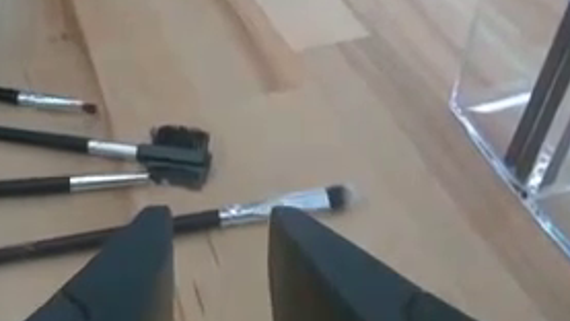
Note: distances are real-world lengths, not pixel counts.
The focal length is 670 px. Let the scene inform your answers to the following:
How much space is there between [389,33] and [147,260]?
0.274m

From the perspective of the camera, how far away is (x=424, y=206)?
259 millimetres

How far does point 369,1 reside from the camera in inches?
14.10

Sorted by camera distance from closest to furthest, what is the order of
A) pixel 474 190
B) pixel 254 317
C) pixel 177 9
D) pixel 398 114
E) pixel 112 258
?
pixel 112 258, pixel 254 317, pixel 474 190, pixel 398 114, pixel 177 9

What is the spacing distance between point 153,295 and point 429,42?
0.927ft

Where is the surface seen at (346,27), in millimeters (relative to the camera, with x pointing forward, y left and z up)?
(338, -29, 66)

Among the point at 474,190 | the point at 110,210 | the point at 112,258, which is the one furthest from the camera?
the point at 474,190

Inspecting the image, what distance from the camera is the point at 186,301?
0.221 metres

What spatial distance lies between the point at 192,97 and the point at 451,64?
120 mm

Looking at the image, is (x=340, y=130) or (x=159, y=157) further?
(x=340, y=130)

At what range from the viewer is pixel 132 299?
7.1 cm

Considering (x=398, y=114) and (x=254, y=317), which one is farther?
(x=398, y=114)

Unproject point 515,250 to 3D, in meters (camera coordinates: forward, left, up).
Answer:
(0.249, -0.077, -0.030)

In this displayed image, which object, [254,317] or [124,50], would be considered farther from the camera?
[124,50]

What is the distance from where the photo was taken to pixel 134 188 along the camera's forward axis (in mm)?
254

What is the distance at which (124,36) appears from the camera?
32.3 cm

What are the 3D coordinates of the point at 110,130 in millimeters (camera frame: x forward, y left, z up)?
(275, 74, 12)

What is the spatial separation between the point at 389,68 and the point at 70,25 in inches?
6.22

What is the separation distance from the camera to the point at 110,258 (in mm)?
81

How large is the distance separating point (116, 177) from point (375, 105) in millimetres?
116

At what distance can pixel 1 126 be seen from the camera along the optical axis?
26.6cm

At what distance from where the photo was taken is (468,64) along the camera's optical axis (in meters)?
0.300

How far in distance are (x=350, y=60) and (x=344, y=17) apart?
0.036m
